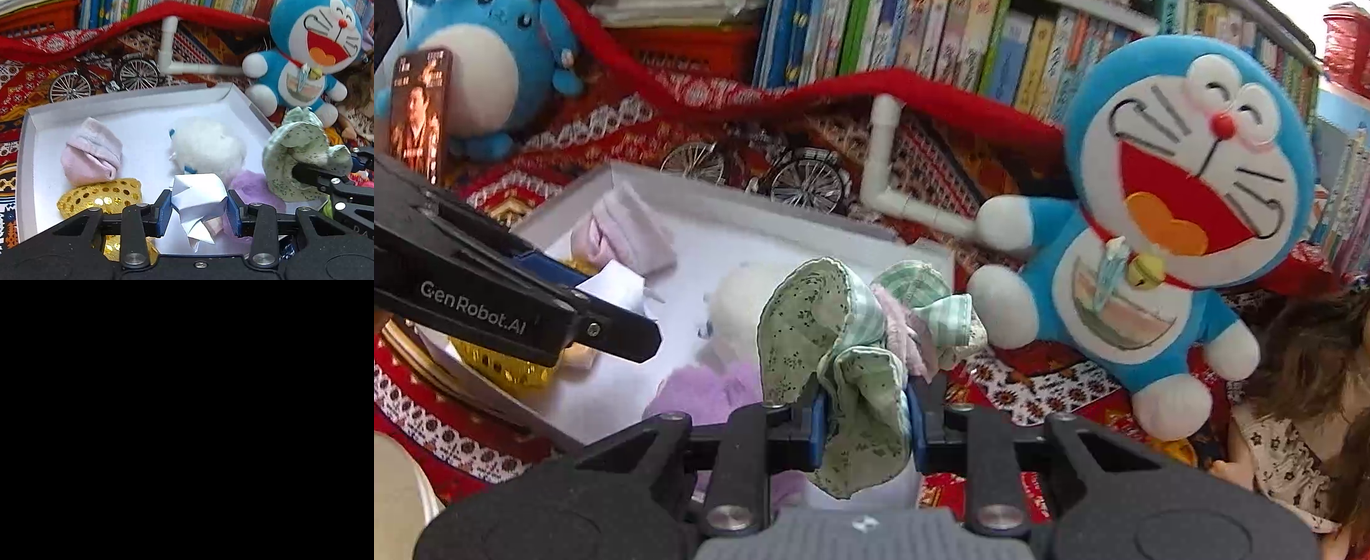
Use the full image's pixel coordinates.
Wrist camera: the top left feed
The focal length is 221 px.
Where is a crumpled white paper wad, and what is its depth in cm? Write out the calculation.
Pixel: (199, 195)
Opposite edges: (179, 216), (227, 197)
Size in the image = sqrt((227 - 179)^2 + (216 - 197)^2) = 52 px
Physical size ≈ 3.3 cm
Distance = focal length * physical size / size in the image = 221 * 3.3 / 52 = 14.0 cm
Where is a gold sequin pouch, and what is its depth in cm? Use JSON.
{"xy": [99, 196], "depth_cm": 15.8}
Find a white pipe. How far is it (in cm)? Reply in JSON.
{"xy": [165, 58], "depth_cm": 35.4}
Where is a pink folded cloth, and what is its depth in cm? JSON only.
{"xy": [93, 154], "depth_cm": 16.8}
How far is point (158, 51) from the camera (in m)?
0.370
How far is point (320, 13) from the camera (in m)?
0.239
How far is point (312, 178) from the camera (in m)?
0.166
